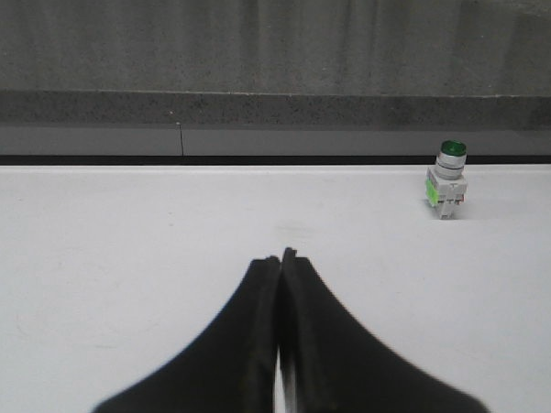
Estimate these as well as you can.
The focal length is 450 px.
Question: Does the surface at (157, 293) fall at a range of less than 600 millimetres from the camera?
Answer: Yes.

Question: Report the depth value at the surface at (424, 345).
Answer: Roughly 356 millimetres.

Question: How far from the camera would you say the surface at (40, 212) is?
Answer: Roughly 471 millimetres.

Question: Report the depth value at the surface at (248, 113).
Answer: Roughly 515 millimetres.

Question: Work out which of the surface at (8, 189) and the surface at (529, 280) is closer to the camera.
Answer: The surface at (529, 280).

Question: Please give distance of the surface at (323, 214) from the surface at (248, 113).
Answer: Roughly 146 millimetres.

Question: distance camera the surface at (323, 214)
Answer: Roughly 487 millimetres.

